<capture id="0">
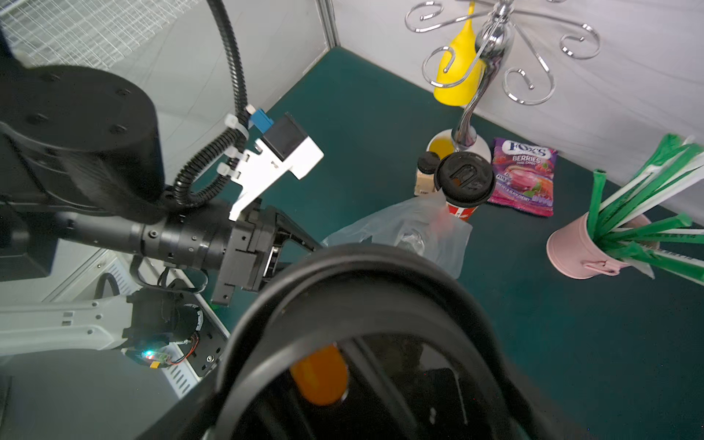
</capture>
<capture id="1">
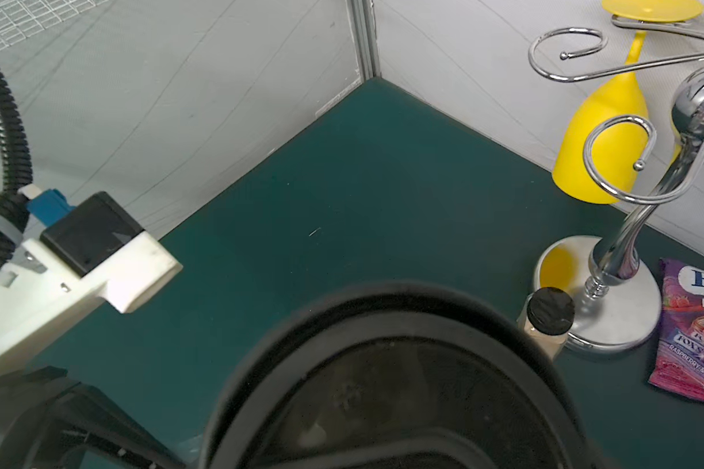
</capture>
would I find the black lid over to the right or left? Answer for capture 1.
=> Right.
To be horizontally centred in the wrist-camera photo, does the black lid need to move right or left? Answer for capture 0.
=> Left.
